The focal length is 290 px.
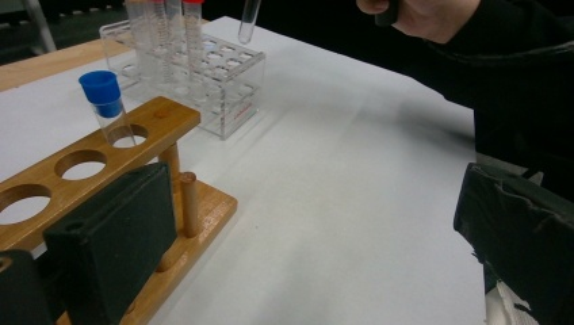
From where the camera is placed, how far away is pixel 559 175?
0.35 m

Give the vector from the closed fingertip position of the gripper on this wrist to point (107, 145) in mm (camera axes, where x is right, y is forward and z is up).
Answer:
(-108, 47, 17)

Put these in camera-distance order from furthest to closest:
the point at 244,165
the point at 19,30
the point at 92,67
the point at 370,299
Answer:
the point at 19,30
the point at 92,67
the point at 244,165
the point at 370,299

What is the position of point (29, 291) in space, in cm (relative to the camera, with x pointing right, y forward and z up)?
(-4.2, 4.7, -2.1)

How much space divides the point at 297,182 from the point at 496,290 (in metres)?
0.18

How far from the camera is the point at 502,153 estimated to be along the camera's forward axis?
129.9cm

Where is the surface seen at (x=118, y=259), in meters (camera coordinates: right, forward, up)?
(-0.036, 0.062, -0.021)

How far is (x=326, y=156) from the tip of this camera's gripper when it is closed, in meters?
0.21

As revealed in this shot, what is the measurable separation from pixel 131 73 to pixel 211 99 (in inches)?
4.52

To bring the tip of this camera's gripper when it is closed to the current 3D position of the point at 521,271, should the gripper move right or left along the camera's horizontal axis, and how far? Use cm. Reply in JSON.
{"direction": "right", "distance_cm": 4.5}

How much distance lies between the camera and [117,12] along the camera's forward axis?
2.13 metres

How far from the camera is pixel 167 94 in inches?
12.53

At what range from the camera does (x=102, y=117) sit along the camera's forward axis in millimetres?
148

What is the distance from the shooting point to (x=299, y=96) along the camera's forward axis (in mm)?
412

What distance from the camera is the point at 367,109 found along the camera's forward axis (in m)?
0.42

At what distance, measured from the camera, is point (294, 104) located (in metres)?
0.39

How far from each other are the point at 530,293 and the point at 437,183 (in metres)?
0.27

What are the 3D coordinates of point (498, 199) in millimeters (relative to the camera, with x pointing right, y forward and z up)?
(52, 72, -9)

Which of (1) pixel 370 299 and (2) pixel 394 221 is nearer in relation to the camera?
(1) pixel 370 299

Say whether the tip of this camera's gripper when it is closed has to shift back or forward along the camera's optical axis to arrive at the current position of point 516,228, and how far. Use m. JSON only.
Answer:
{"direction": "back", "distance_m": 0.045}

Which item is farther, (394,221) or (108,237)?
(394,221)

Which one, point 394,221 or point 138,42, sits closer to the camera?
point 394,221

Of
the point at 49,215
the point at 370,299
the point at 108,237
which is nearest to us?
the point at 108,237

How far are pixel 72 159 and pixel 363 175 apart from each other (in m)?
0.25

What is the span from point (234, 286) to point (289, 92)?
28.5 cm

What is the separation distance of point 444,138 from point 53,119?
0.46 m

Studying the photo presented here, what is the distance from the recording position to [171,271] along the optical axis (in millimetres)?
187
